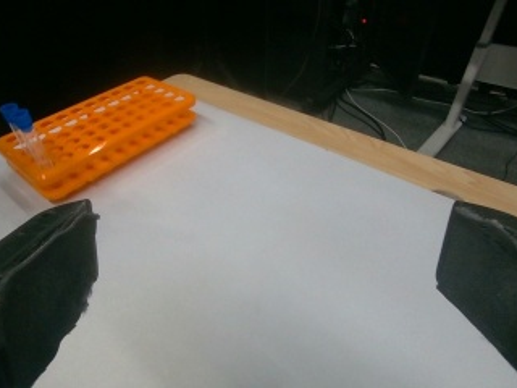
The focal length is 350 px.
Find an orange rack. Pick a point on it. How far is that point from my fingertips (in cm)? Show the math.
Where the fingertips would meet: at (258, 220), depth: about 11.2 cm
Orange rack: at (105, 130), depth: about 44.0 cm
Ahead = object depth - fingertip depth = 44.0 - 11.2 = 32.8 cm
Right of the fingertips: about -16.5 cm
Down from the fingertips: about -9.0 cm
Total distance = sqrt(ahead^2 + right^2 + down^2) = sqrt(32.8^2 + (-16.5)^2 + (-9.0)^2) = 37.8 cm
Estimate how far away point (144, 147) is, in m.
0.463
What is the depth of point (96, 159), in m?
0.428
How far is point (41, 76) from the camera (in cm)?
106.8
